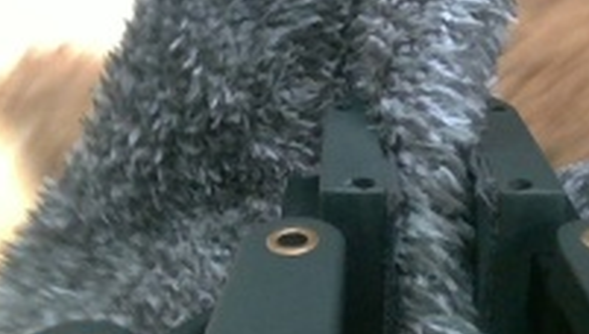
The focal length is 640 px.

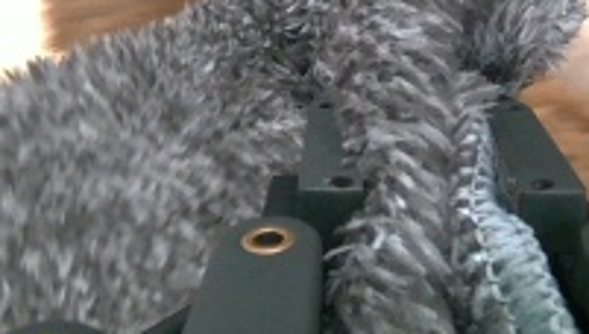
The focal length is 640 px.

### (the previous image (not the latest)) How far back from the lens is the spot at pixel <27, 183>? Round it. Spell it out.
Twenty-four centimetres.

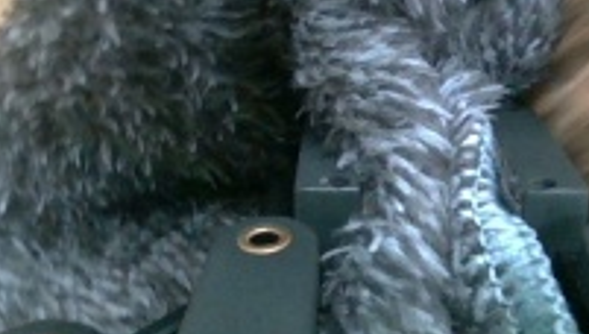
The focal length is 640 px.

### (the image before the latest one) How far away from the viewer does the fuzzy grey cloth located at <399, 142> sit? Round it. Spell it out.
Nine centimetres.

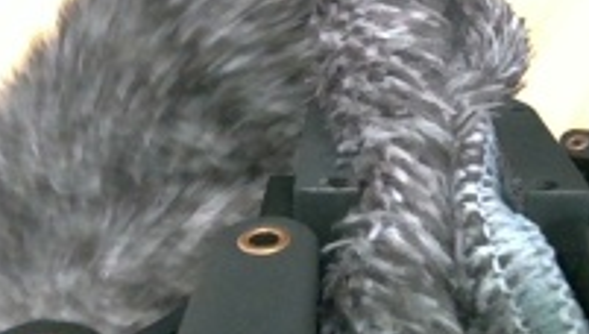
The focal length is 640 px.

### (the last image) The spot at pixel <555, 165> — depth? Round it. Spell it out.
Nine centimetres.

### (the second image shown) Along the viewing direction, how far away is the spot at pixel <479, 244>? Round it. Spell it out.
Eight centimetres.

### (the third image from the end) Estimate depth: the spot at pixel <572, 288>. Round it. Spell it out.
Eight centimetres.

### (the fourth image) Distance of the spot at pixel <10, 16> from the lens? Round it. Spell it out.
Twenty-nine centimetres.

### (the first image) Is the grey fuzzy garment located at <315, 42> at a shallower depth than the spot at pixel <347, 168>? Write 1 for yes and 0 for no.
0

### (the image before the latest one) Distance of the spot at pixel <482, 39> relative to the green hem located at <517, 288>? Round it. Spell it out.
Five centimetres.

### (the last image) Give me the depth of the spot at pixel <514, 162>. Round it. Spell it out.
Nine centimetres.

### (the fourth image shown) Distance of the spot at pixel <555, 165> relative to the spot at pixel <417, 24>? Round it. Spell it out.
Three centimetres.

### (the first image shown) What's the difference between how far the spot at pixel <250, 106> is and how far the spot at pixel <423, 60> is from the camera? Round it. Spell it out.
Three centimetres.

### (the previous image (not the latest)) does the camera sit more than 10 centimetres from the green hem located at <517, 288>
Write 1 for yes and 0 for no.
0

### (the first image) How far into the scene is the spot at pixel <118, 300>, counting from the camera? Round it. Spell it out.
Twelve centimetres.

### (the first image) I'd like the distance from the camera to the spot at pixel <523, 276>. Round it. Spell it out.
Eight centimetres.

